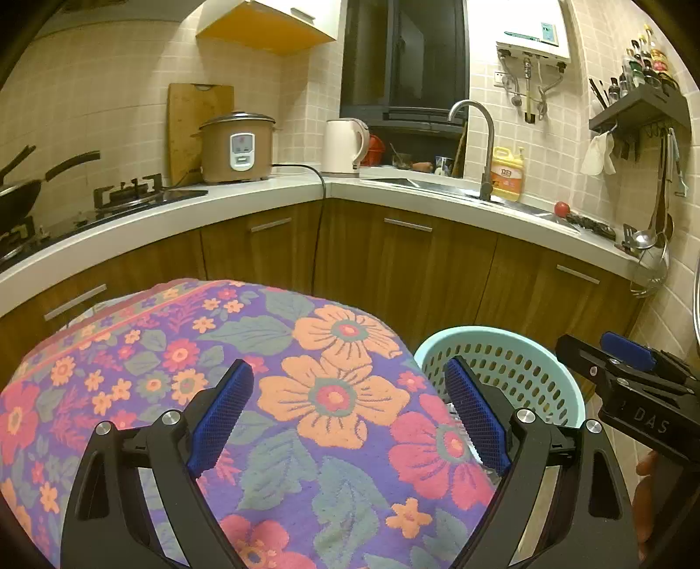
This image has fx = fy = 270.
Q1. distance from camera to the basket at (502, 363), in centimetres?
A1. 41.3 cm

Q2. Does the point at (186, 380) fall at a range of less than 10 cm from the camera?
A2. no

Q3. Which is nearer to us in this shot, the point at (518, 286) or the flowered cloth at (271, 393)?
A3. the flowered cloth at (271, 393)

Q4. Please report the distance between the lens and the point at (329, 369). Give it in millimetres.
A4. 249 mm

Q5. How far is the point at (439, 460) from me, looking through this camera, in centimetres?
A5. 16.5 cm

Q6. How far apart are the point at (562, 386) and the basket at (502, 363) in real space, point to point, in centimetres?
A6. 12.7 cm

